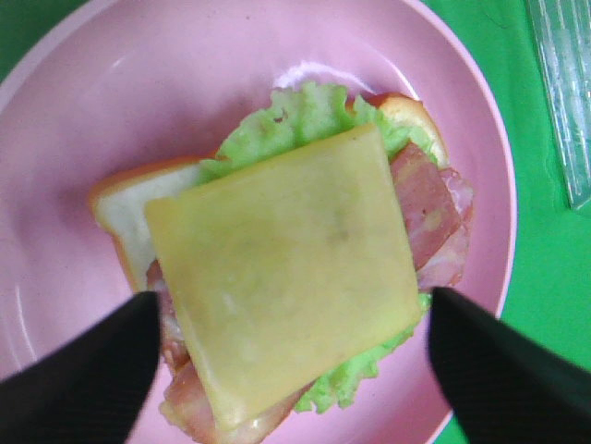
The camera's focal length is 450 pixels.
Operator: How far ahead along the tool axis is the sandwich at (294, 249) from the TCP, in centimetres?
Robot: 2.9 centimetres.
